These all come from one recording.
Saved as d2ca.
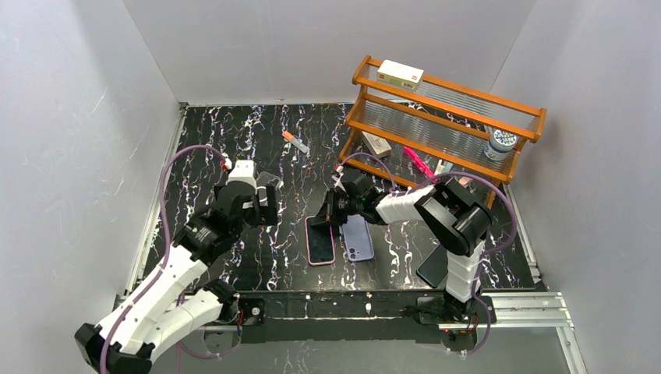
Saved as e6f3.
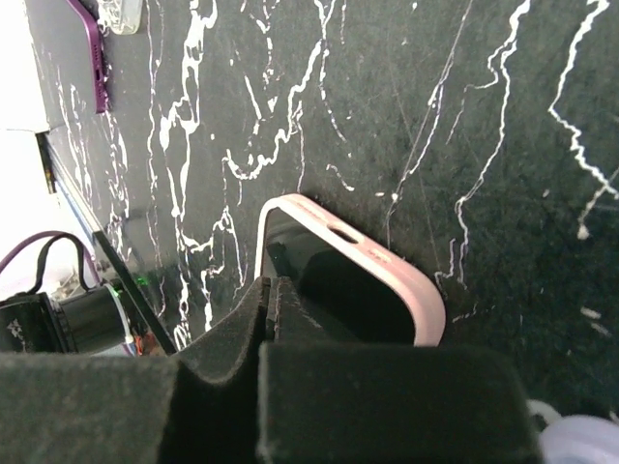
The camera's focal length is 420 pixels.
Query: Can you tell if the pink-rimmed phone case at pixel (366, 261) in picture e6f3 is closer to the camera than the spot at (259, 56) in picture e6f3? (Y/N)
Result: Y
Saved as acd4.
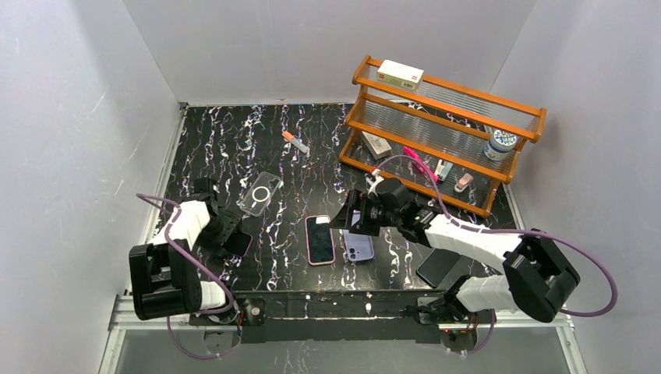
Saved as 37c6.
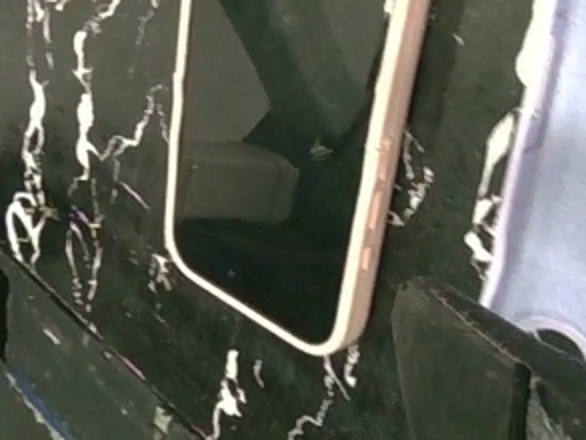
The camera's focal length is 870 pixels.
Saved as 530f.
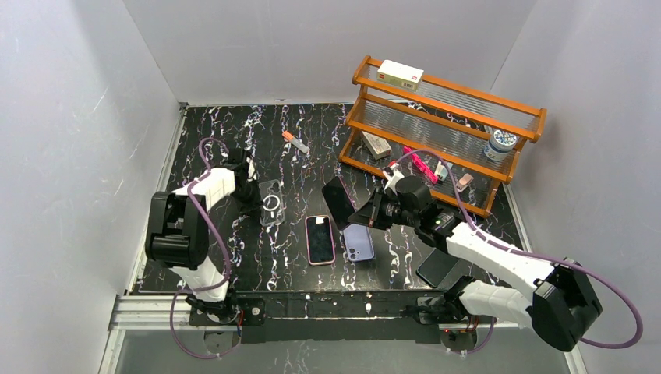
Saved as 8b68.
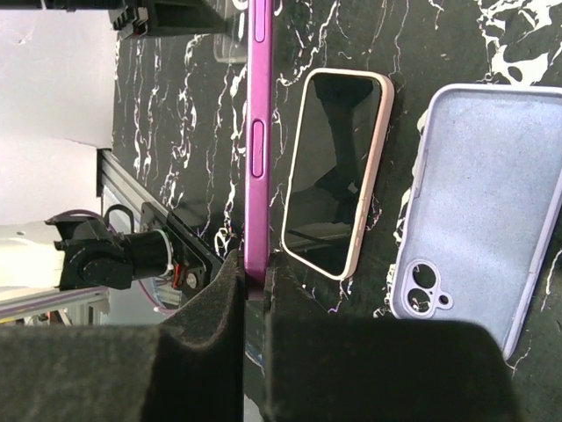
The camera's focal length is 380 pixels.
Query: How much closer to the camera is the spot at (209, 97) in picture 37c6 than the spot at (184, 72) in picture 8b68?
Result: 0.202 metres
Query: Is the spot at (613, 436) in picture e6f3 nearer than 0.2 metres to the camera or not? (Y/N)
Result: Y
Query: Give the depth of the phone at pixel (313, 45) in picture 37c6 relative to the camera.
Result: 0.224 metres
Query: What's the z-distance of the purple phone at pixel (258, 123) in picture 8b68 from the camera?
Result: 0.117 metres
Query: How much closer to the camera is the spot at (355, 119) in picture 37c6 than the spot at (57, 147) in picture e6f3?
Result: 0.290 metres
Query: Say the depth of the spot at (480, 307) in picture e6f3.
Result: 0.109 metres
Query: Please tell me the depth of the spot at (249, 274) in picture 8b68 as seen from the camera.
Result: 0.118 metres
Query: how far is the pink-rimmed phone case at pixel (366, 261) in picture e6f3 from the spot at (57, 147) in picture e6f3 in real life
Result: 0.524 metres
